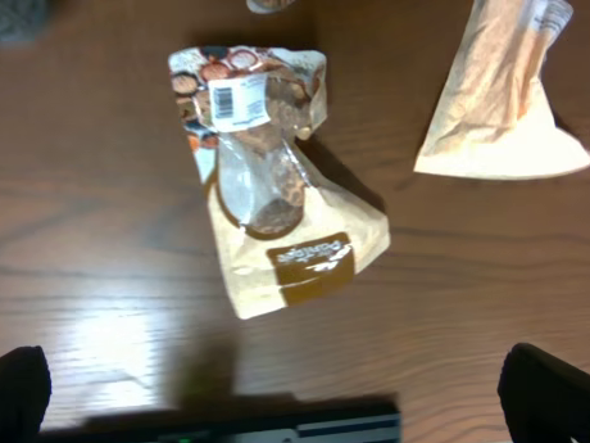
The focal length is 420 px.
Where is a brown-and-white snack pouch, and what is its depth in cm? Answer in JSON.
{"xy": [302, 235], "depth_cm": 33.7}
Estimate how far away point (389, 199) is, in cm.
37.9
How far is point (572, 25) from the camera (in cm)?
38.0
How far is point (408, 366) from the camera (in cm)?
40.7
